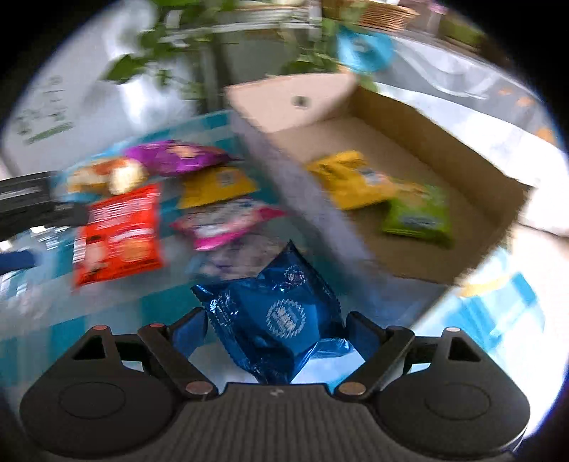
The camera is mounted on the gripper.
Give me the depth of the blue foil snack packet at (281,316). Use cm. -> Approximately 10.7 cm.
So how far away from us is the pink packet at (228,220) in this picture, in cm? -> Approximately 20.1 cm.
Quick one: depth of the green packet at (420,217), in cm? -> Approximately 20.6 cm.
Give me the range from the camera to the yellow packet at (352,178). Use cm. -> Approximately 22.3 cm.
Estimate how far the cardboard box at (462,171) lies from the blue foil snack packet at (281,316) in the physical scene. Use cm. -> Approximately 26.7 cm.
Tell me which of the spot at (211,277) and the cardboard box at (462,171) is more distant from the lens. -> The cardboard box at (462,171).
